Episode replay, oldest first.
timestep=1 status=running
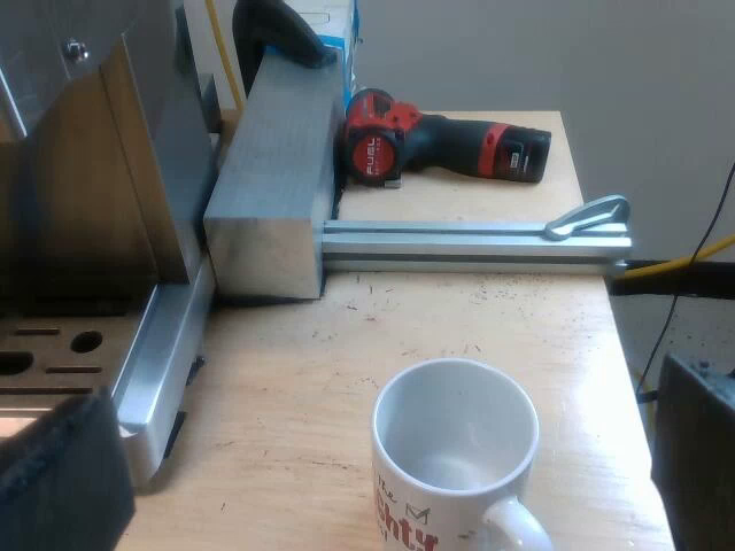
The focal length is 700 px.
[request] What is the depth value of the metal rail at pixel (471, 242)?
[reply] That's 0.561 m.
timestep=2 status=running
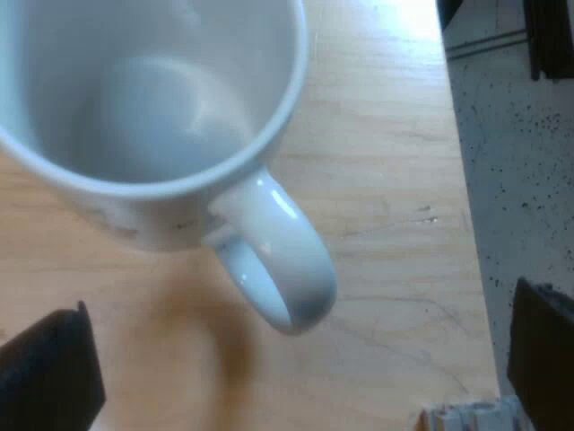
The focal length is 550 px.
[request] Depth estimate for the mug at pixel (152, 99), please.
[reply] 0.224 m from the camera.
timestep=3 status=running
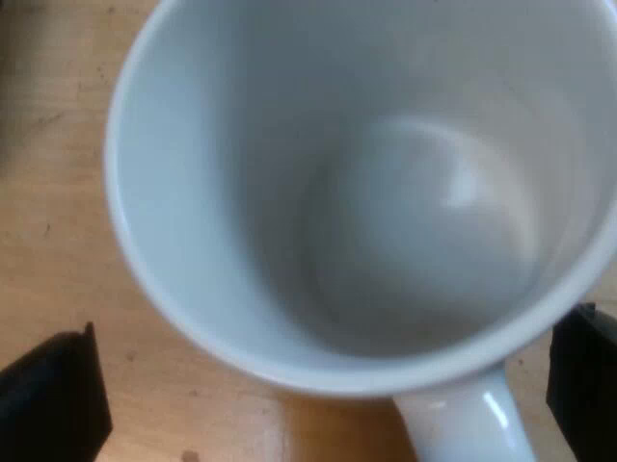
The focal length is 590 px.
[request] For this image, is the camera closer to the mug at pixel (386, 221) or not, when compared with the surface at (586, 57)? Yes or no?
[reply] No.
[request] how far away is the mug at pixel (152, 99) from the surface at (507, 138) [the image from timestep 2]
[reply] Close to 1.082 m.
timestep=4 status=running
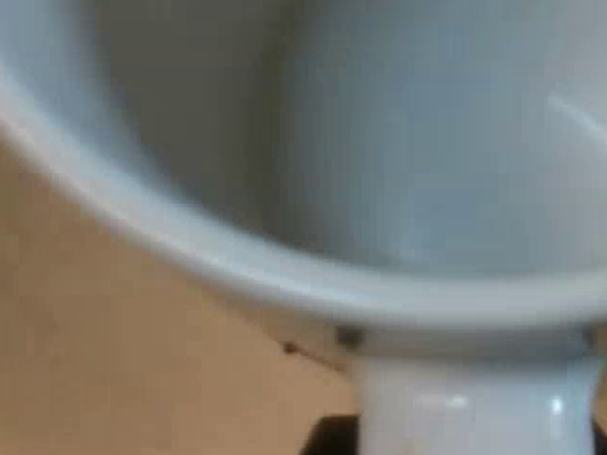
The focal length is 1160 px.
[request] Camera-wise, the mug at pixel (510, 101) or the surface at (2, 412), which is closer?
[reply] The closer one is the mug at pixel (510, 101).
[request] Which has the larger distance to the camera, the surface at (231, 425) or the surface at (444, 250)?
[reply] The more distant is the surface at (231, 425).
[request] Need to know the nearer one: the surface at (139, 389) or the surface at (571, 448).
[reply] Closer: the surface at (571, 448)
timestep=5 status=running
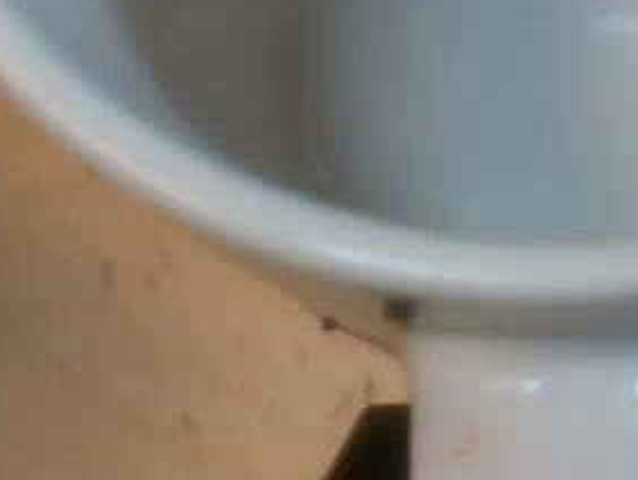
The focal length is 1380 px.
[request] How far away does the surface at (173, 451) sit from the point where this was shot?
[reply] The depth is 0.253 m.
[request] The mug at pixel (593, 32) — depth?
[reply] I'd say 0.151 m.
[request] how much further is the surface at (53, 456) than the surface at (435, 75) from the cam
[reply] 0.105 m.
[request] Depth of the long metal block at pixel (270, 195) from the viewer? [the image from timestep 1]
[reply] It's roughly 0.524 m from the lens.
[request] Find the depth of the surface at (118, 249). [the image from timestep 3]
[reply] Close to 0.203 m.
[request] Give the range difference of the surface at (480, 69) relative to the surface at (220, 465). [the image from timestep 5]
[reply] Something like -0.098 m.
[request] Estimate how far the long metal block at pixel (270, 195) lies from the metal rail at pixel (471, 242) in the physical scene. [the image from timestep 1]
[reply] ~0.163 m
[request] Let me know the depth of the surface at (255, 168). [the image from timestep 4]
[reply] It's about 0.148 m away.
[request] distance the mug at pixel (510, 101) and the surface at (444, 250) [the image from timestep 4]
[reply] Roughly 0.022 m.
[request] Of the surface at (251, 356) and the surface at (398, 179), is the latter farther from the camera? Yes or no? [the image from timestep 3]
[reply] Yes.
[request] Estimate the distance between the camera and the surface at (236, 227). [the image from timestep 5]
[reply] 0.073 m, roughly.
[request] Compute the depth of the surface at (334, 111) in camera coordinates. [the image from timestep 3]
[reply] Its depth is about 0.159 m.
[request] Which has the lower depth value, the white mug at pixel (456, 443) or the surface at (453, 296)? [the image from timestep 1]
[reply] The closer one is the white mug at pixel (456, 443).
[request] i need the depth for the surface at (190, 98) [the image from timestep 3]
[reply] I'd estimate 0.114 m.
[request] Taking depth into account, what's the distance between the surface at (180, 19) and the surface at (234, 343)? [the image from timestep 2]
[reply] That's roughly 0.123 m.
